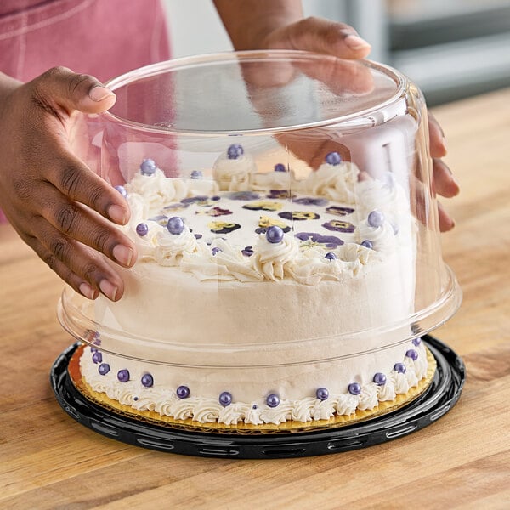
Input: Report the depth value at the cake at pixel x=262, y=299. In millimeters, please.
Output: Somewhere near 1002 mm.
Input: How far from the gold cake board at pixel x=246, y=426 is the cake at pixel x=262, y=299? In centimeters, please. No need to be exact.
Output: Around 9 cm, point to point.
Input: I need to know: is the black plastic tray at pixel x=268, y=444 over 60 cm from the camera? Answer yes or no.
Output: yes
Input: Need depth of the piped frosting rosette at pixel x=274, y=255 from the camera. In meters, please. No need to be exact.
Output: That's 1.00 m.
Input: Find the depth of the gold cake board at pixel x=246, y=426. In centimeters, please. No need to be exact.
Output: Estimated at 102 cm.
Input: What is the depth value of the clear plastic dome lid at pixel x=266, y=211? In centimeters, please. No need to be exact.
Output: Approximately 108 cm.
